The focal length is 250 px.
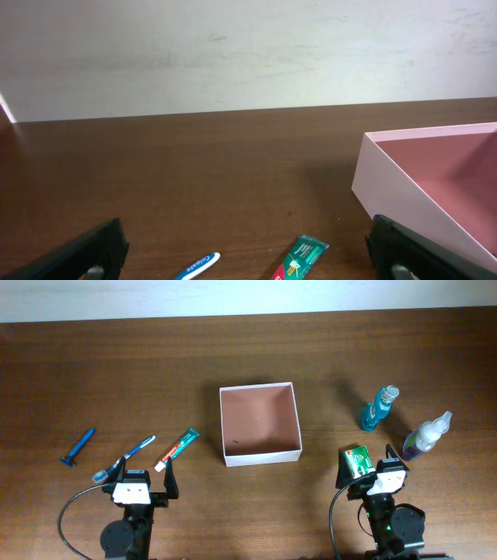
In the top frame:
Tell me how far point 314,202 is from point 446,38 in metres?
0.527

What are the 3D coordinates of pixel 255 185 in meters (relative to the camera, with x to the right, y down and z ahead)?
(0.009, 0.067, 0.379)

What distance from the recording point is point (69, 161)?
0.450 metres

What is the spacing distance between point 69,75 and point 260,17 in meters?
0.442

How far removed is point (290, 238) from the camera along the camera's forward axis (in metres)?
0.295

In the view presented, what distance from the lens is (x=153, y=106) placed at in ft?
1.999

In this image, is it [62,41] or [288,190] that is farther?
[62,41]

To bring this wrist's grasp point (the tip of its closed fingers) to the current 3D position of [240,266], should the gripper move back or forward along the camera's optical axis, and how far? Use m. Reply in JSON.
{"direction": "forward", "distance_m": 0.171}

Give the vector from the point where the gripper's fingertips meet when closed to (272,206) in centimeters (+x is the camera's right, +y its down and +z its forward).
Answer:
(3.2, 5.5, 24.4)

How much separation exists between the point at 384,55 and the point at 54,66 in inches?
29.36

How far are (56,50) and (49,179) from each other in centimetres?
29.9

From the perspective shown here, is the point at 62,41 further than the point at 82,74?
No

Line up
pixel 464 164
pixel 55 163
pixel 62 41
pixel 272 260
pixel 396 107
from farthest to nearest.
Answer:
pixel 396 107, pixel 62 41, pixel 55 163, pixel 464 164, pixel 272 260

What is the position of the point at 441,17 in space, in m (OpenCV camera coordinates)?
(0.421, -0.268, 0.545)

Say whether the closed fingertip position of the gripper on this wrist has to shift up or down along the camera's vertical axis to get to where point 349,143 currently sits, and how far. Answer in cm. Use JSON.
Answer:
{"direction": "up", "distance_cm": 3.0}

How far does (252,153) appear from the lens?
454 mm

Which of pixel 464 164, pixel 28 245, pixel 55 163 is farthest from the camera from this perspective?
pixel 55 163

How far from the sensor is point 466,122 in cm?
53.1

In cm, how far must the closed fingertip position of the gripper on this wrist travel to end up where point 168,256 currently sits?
22.5

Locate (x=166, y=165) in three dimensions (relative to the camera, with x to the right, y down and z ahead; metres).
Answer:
(-0.141, 0.042, 0.431)

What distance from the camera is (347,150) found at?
452mm

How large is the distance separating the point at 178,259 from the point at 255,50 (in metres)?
0.445

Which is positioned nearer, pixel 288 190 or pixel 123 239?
pixel 123 239

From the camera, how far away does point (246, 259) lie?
0.273 metres

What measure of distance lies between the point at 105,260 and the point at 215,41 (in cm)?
52.9

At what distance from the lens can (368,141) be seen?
304 mm

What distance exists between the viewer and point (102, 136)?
0.533 m
